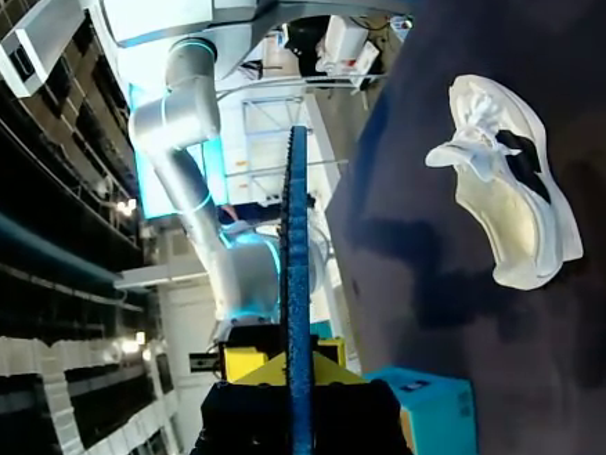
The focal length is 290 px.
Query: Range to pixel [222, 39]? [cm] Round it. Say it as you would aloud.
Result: sixty-one centimetres
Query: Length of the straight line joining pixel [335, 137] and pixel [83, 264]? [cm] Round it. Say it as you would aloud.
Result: five hundred fourteen centimetres
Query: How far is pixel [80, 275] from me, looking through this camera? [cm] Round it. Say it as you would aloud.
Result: four hundred sixty-three centimetres
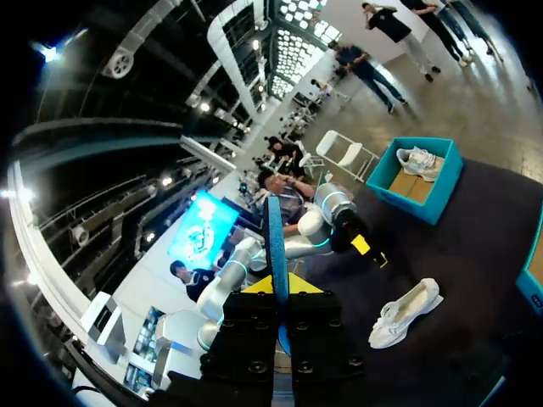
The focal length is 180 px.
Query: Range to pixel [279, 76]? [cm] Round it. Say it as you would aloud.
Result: six hundred twenty-six centimetres
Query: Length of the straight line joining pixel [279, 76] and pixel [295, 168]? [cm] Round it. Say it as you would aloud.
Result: five hundred seventeen centimetres
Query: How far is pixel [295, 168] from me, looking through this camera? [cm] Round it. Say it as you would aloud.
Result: four hundred thirty-one centimetres
